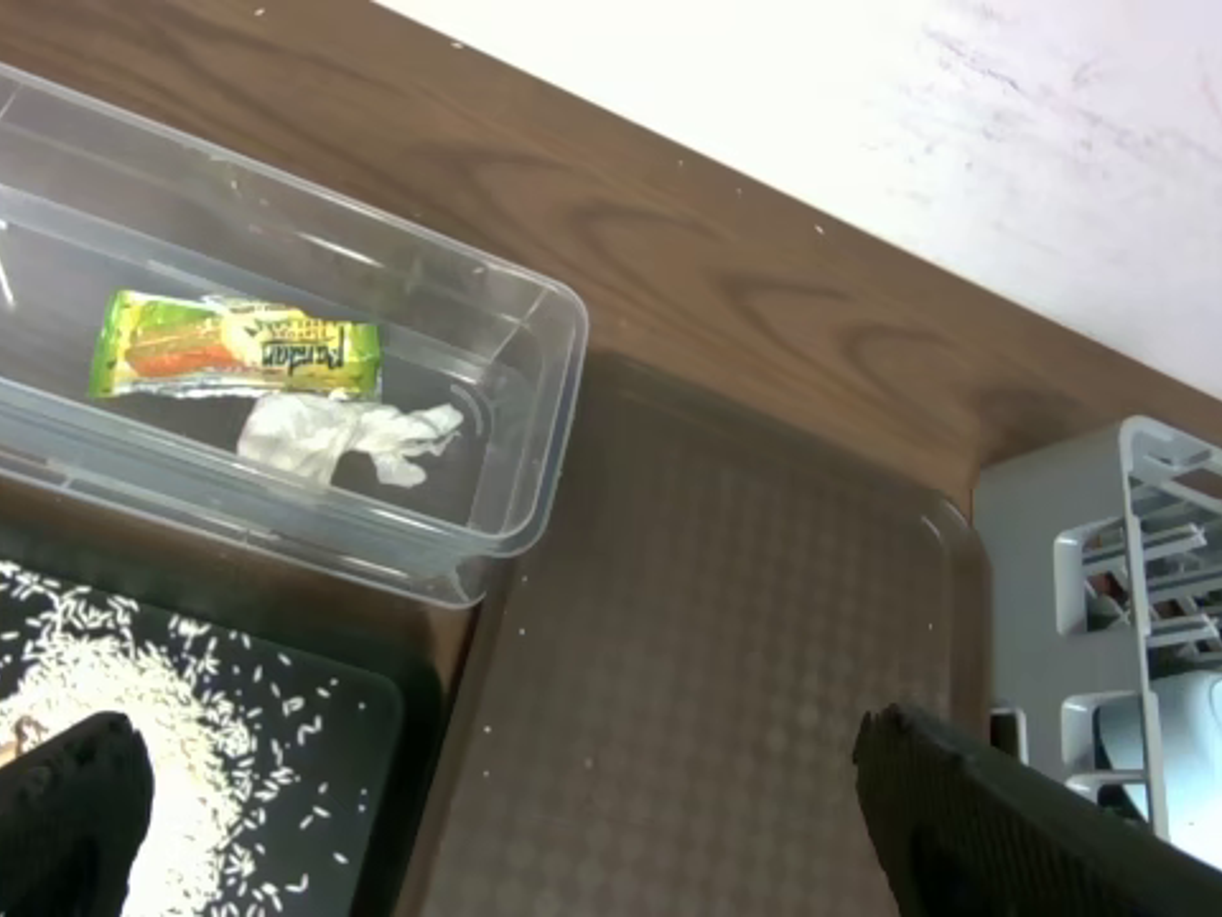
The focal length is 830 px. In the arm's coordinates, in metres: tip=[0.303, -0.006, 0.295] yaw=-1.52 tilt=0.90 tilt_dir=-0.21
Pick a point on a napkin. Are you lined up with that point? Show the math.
Napkin: pixel (344, 439)
Where the gripper would land if it went straight down: (277, 791)
Gap right in the picture: about 0.012 m
Gap up in the picture: about 0.160 m
Picture right, in the arm's axes = (cos(yaw), sin(yaw)) = (cos(-1.52), sin(-1.52)) = (0.051, -0.999)
Picture up, in the arm's axes = (-sin(yaw), cos(yaw)) = (0.999, 0.051)
Move = gap right * picture right + gap up * picture up = 0.012 * (0.051, -0.999) + 0.160 * (0.999, 0.051) = (0.160, -0.004) m
New position = tip + move = (0.303, -0.006) + (0.160, -0.004) = (0.463, -0.010) m
Length of the move = sqrt(0.160^2 + (-0.004)^2) = 0.160 m
Lined up (within 0.02 m)? 0.160 >= 0.02, so no
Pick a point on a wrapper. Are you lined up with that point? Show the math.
Wrapper: pixel (240, 352)
Where the gripper would land if it went straight down: (277, 791)
Gap right in the picture: about -0.042 m
Gap up in the picture: about 0.202 m
Picture right, in the arm's axes = (cos(yaw), sin(yaw)) = (cos(-1.52), sin(-1.52)) = (0.051, -0.999)
Picture up, in the arm's axes = (-sin(yaw), cos(yaw)) = (0.999, 0.051)
Move = gap right * picture right + gap up * picture up = -0.042 * (0.051, -0.999) + 0.202 * (0.999, 0.051) = (0.200, 0.052) m
New position = tip + move = (0.303, -0.006) + (0.200, 0.052) = (0.503, 0.046) m
Length of the move = sqrt(0.200^2 + 0.052^2) = 0.207 m
Lined up (within 0.02 m)? 0.207 >= 0.02, so no
